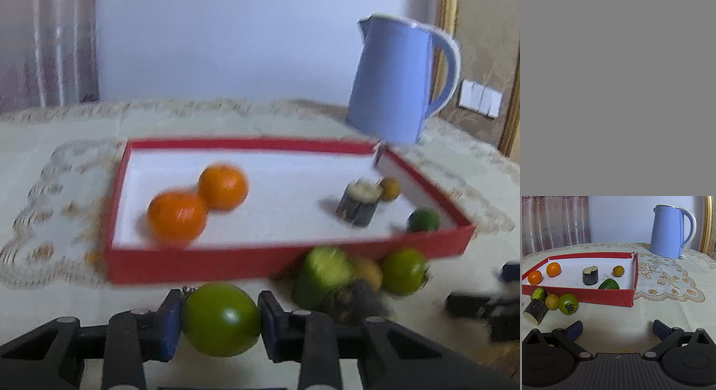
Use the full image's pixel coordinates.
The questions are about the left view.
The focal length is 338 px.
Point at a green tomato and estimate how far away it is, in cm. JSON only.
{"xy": [221, 320], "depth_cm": 12.4}
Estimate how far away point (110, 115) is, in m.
0.524
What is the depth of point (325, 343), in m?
0.082
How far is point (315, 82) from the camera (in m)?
1.102
